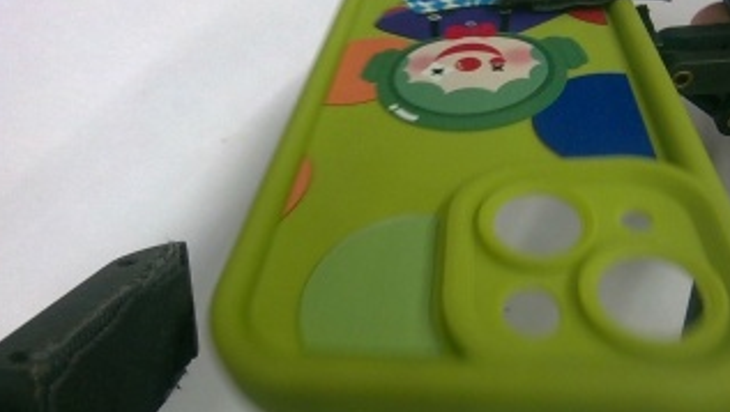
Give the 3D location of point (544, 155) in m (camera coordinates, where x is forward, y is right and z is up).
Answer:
(0.090, 0.033, 0.009)

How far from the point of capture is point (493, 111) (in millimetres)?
100

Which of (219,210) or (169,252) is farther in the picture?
(219,210)

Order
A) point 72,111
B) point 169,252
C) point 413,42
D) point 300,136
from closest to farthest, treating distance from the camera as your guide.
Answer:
point 169,252 → point 300,136 → point 413,42 → point 72,111

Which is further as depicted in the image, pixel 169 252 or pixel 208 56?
pixel 208 56

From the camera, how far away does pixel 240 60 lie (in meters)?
0.222

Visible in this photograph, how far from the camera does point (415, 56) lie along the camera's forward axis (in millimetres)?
128

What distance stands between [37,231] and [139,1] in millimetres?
120

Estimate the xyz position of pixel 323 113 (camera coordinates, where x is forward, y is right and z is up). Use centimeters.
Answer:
(11.5, -0.9, 2.1)

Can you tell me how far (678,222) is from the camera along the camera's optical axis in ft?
0.249

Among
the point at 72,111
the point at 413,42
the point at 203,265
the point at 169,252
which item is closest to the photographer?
the point at 169,252

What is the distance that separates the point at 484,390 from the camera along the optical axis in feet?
0.249

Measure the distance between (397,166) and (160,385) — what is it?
2.15 inches

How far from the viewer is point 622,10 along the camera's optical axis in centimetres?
12.2

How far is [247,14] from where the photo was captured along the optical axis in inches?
9.30

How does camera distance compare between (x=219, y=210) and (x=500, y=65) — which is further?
(x=219, y=210)

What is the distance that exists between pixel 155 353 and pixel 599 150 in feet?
0.269

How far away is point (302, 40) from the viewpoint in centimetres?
23.0

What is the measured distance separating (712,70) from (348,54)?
0.323ft

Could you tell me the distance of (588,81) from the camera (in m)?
0.101

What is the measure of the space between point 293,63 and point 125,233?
10.0cm

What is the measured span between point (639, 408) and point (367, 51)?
107 mm

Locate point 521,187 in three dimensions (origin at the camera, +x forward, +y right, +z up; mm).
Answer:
(83, 27, 3)
